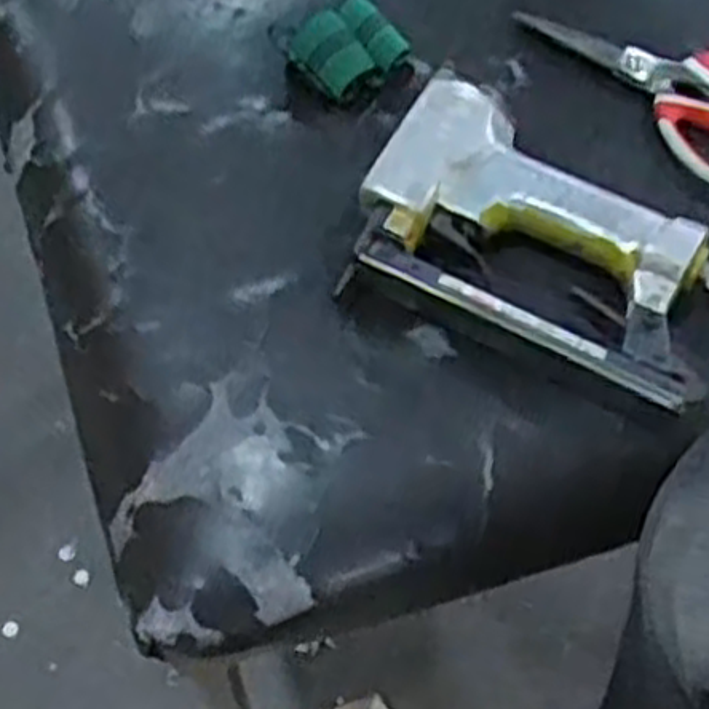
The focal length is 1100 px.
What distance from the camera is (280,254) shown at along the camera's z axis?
1.901ft

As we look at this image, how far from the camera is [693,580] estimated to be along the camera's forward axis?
16.98 inches

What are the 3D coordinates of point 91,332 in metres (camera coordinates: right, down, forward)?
(-0.136, -0.011, 0.576)

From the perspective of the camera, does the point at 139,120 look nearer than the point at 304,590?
No

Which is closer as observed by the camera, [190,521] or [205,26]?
[190,521]

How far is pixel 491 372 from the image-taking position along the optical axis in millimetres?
541

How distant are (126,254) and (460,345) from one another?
18.7 cm

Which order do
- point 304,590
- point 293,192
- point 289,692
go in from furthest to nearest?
point 289,692, point 293,192, point 304,590

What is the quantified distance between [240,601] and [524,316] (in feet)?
0.629

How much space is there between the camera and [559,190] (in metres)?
0.557

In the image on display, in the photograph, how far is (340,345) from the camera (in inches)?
21.69

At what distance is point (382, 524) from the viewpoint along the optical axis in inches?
20.32

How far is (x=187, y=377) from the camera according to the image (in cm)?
55.4

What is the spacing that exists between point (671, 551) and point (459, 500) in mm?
109

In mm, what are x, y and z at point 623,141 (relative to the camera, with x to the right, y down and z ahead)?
(146, -115, 603)

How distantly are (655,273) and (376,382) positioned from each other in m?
0.146

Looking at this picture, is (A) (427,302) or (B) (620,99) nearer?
(A) (427,302)

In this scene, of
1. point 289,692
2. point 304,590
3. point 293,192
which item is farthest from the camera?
point 289,692

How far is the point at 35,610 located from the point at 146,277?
49.6 cm

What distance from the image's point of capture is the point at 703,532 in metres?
0.434

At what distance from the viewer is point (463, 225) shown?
562mm

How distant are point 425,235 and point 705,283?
0.141 m

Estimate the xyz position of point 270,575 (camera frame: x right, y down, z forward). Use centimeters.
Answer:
(-3.9, 10.3, 50.6)
